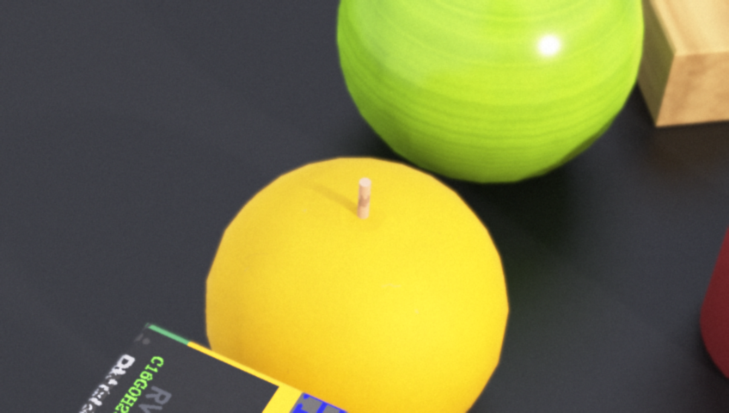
* **range to pixel x=539, y=93 (inches):** 15.1
* **pixel x=115, y=351 z-depth (inches):** 15.3
* **distance camera to pixel x=408, y=75 (inches):** 15.3
